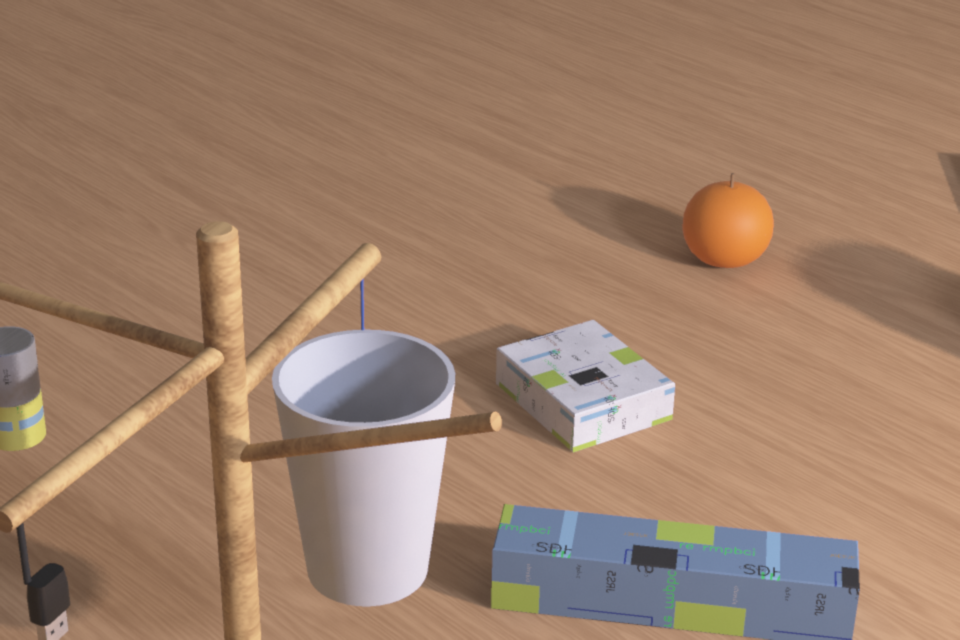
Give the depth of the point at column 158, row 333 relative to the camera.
About 0.747 m.
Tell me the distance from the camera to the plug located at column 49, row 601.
About 0.653 m.
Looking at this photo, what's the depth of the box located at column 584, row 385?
About 1.094 m.
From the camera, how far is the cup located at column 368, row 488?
About 0.793 m.
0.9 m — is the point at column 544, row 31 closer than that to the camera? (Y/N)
N.
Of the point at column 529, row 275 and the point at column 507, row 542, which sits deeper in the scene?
The point at column 529, row 275.
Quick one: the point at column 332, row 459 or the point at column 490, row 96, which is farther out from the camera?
The point at column 490, row 96.
